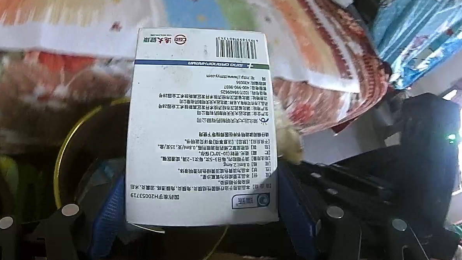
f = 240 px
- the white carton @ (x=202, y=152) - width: 7 cm
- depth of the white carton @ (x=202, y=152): 11 cm
